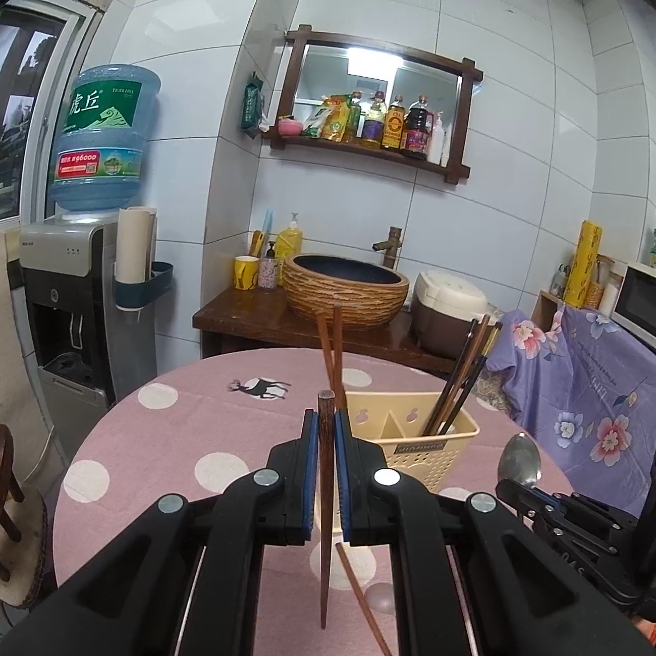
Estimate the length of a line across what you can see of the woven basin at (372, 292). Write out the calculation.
Actual size ≈ 34.3 cm
Edges: (283, 278), (402, 305)
Apparent size = √((402 - 283)² + (305 - 278)²) = 122 px
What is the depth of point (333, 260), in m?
1.06
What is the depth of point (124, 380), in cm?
73.6
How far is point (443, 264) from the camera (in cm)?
115.3
